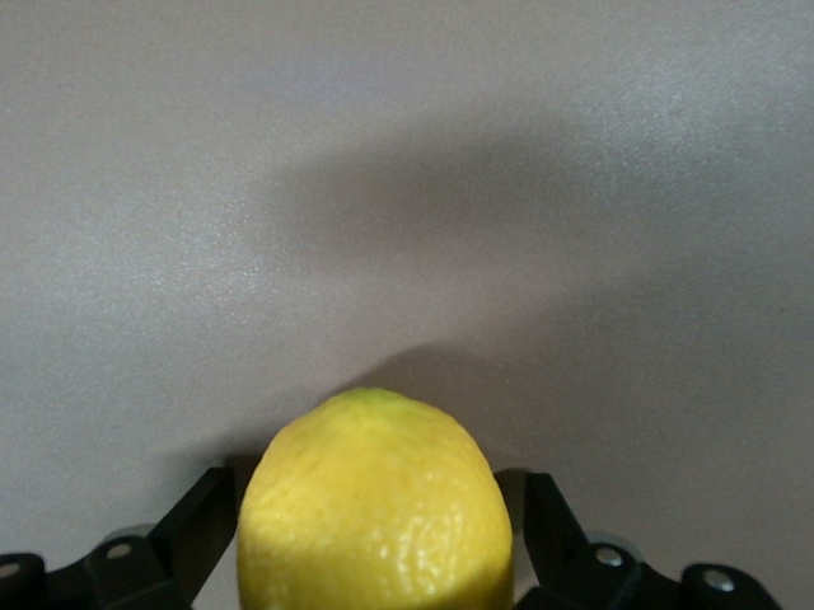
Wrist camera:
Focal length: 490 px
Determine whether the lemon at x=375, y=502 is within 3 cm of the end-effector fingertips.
No
